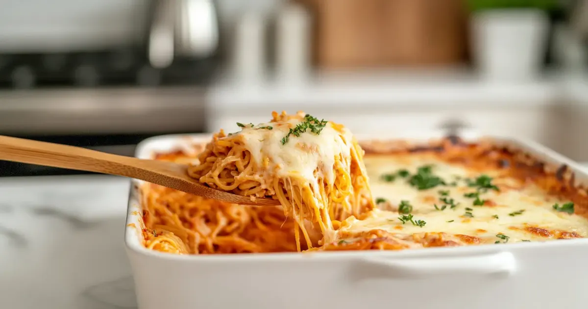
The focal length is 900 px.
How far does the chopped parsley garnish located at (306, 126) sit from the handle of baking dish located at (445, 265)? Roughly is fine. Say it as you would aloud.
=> Fourteen centimetres.
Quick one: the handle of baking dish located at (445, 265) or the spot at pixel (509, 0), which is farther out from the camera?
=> The spot at pixel (509, 0).
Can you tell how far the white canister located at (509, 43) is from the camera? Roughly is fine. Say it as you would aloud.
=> One hundred twenty-four centimetres.
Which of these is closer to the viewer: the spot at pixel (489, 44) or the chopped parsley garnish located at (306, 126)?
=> The chopped parsley garnish located at (306, 126).
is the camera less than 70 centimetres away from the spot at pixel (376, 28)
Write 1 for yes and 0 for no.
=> 0
